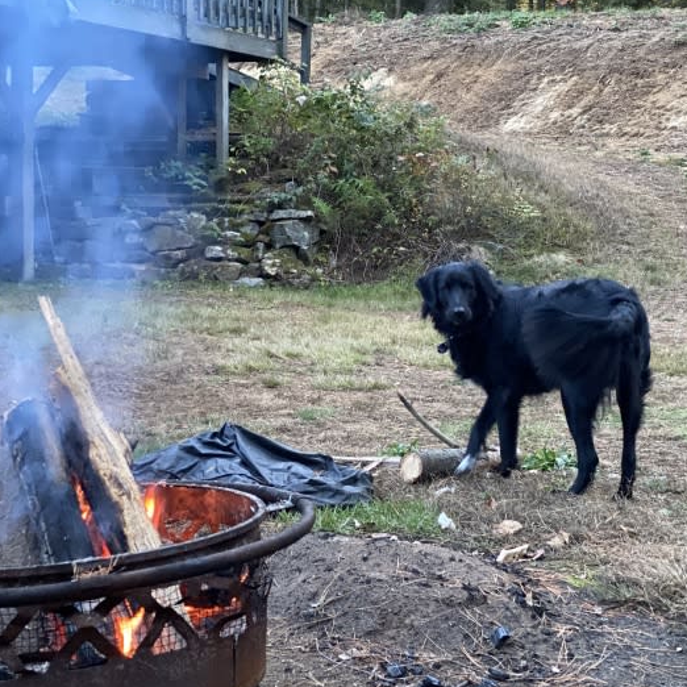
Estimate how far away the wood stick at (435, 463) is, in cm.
510.5
